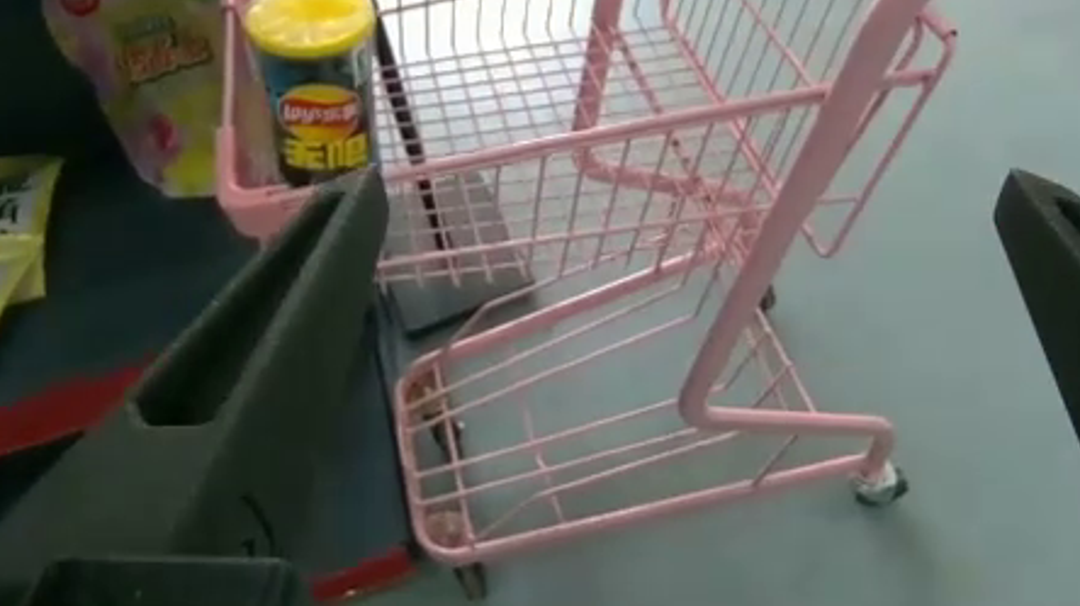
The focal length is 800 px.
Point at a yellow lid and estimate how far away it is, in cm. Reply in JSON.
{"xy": [307, 13], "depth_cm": 42.8}
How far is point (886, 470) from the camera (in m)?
1.06
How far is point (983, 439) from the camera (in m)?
1.20
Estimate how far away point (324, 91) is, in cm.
44.2
